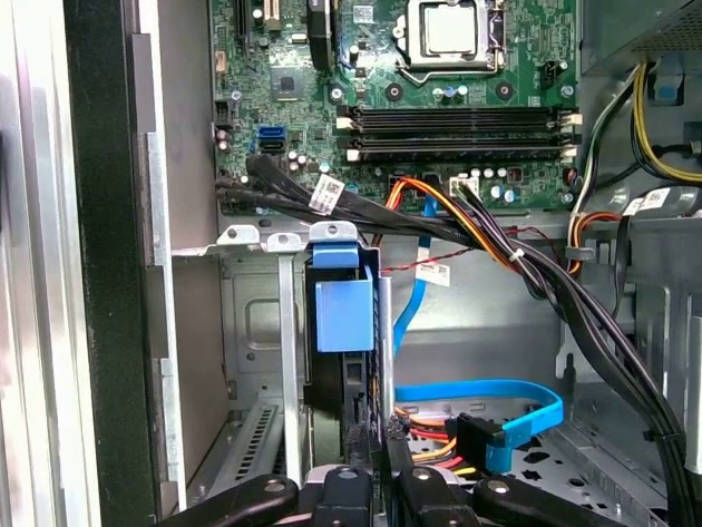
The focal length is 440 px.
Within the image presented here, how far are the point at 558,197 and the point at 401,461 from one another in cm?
24.3

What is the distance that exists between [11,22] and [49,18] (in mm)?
25

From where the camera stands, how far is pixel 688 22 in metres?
0.238

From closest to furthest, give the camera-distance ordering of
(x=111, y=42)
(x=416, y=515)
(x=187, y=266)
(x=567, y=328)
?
(x=416, y=515), (x=111, y=42), (x=187, y=266), (x=567, y=328)

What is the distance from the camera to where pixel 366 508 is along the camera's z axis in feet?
0.312

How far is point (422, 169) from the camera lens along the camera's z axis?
0.961 feet

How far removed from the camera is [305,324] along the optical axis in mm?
168

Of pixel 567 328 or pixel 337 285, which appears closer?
pixel 337 285

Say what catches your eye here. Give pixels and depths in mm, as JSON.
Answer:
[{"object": "disk", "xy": [340, 322], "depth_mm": 162}]

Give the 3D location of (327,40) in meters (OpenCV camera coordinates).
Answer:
(-0.012, -0.117, 0.232)

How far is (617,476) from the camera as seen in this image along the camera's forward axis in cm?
22.7

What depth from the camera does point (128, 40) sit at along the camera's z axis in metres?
0.140

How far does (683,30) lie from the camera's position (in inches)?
9.70

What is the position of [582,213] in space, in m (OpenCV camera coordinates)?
(0.152, -0.033, 0.289)

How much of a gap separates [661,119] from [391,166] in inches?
7.83

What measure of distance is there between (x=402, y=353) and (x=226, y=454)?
14.0cm

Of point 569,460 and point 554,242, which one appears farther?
point 554,242

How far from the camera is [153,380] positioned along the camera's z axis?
147 millimetres
